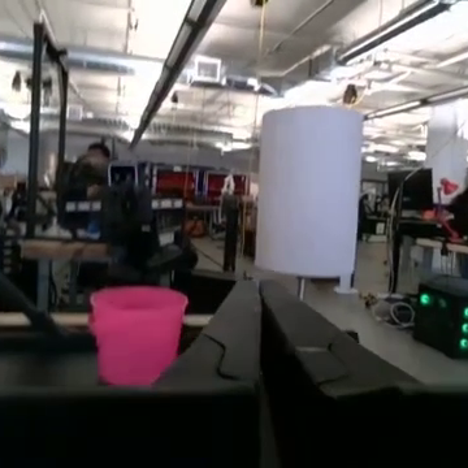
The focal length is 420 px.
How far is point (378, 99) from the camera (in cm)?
510.6
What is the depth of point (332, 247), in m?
0.61
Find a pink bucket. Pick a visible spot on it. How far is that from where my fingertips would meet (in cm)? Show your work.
Where the fingertips would meet: pixel (250, 303), depth: about 10.9 cm
Pink bucket: pixel (137, 330), depth: about 57.1 cm
Forward = object depth - fingertip depth = 57.1 - 10.9 = 46.2 cm
Right of the fingertips: about -10.9 cm
Down from the fingertips: about 11.6 cm
Straight-line distance = sqrt(forward^2 + right^2 + down^2) = sqrt(46.2^2 + (-10.9)^2 + 11.6^2) = 48.9 cm
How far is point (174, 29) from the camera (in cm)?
411.2
